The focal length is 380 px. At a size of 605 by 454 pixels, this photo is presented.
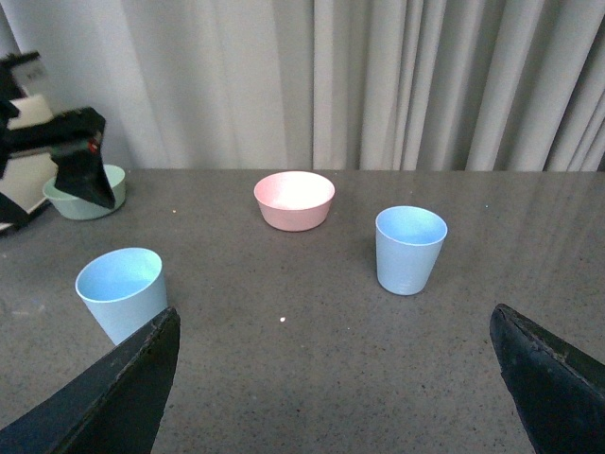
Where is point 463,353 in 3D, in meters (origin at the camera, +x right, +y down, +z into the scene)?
(0.159, 0.121, 0.371)

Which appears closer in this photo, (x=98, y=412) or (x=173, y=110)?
(x=98, y=412)

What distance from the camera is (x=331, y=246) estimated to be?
52.3cm

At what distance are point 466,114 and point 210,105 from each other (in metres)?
0.471

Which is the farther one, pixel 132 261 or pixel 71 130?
pixel 132 261

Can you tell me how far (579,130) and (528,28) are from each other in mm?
209

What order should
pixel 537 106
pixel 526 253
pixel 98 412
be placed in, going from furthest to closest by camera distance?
pixel 537 106
pixel 526 253
pixel 98 412

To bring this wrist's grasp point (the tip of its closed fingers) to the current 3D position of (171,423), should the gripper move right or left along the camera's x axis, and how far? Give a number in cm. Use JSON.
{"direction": "left", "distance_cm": 11.8}

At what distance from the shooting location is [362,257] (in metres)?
0.500

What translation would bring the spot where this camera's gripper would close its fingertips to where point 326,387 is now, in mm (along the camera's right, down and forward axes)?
(14, 119, 240)

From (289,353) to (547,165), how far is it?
63.4 cm

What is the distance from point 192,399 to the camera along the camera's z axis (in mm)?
331

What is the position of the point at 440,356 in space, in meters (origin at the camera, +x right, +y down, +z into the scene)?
(0.135, 0.123, 0.369)

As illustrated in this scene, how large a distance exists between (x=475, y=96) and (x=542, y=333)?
2.275 ft

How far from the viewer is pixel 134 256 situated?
1.266 ft

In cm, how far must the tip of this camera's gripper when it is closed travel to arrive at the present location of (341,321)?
31.8

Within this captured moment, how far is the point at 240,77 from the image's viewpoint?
63.4cm

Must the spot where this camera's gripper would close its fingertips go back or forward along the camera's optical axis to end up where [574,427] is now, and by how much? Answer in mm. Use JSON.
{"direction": "back", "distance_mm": 27}

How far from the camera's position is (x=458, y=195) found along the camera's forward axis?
647 mm

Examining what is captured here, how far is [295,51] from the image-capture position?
60.5 centimetres

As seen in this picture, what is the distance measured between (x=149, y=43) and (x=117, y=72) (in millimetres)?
82

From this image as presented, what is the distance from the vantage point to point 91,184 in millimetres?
310

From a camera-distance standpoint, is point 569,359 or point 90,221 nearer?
point 569,359

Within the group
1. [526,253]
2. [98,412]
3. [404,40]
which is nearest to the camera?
[98,412]

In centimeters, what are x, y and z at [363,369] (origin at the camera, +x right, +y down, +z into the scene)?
(5.8, 13.1, 35.7)

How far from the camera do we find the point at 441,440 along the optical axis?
301 mm

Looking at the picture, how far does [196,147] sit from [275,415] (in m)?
0.562
